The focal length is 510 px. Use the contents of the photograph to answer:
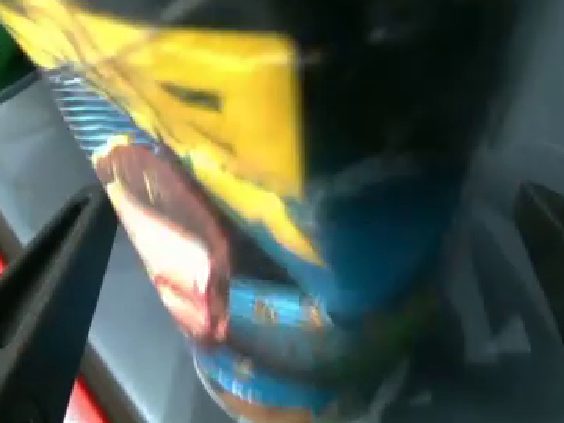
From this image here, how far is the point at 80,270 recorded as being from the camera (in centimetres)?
9.5

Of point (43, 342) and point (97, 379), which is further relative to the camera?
point (97, 379)

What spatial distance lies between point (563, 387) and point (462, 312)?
0.038 meters

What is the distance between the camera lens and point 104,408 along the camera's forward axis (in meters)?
0.169

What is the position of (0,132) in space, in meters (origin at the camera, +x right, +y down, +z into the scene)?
(-0.135, -0.038, 0.243)

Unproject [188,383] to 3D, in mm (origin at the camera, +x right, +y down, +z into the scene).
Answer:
(-31, 57, 169)

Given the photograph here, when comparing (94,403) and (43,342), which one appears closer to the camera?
(43,342)

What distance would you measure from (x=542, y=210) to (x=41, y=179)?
0.200 m

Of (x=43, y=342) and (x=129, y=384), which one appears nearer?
(x=43, y=342)

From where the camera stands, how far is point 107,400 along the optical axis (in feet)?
0.559

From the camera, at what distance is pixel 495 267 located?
0.186 m

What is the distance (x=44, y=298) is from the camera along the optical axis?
8.1 centimetres

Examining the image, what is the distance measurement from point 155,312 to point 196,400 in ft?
0.116

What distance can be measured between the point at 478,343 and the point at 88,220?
0.132 m

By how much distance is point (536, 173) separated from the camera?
0.219 metres

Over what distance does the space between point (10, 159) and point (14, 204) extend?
0.093ft

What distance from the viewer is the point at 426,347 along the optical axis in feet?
0.555

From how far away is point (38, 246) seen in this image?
0.092 metres

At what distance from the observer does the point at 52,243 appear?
9.5 centimetres

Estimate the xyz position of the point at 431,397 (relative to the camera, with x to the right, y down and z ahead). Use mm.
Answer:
(47, 59, 160)

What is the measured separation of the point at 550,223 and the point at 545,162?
0.453 ft
